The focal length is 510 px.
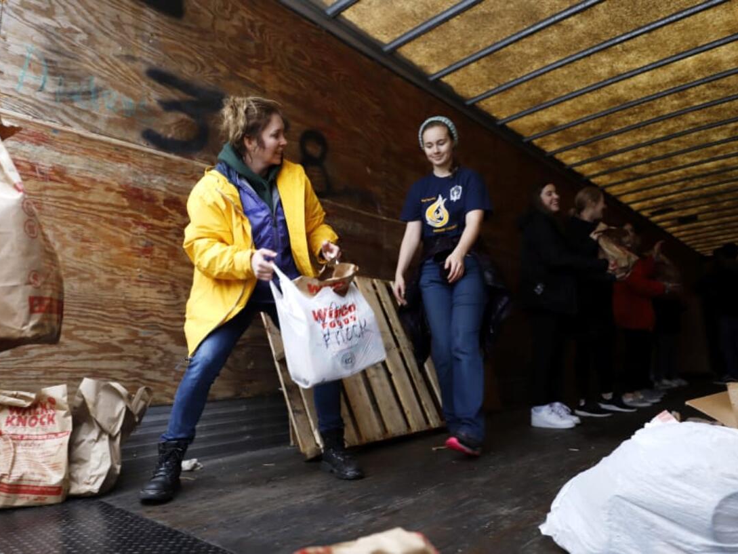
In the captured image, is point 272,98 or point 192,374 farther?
point 272,98

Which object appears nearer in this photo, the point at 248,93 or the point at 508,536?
the point at 508,536

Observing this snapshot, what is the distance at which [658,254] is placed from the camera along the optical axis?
19.4 feet

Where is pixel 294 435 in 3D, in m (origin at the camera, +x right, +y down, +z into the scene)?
(-0.46, 0.98, 3.11)

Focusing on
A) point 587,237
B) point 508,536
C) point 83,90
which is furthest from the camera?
point 587,237

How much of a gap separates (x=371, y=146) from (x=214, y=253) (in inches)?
99.6

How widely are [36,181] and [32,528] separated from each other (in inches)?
60.7

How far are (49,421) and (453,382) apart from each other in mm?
1957

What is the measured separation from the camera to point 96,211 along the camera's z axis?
254cm

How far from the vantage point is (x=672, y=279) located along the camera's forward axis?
565 cm

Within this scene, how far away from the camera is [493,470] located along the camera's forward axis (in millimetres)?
2481

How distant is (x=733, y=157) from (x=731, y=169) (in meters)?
0.38

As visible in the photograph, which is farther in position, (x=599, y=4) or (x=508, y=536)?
(x=599, y=4)

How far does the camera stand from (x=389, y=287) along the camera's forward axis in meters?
4.00

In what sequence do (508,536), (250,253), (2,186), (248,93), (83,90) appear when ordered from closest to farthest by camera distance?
1. (2,186)
2. (508,536)
3. (250,253)
4. (83,90)
5. (248,93)

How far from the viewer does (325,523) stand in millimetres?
1744

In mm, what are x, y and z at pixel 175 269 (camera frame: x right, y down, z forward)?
(-1099, -42, 2846)

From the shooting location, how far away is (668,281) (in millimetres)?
5640

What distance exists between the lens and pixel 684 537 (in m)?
1.26

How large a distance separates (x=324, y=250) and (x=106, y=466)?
1.32 metres

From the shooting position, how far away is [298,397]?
9.69 feet

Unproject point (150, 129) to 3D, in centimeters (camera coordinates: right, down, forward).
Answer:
(-123, -83, 282)

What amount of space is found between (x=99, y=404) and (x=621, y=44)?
4.70 m
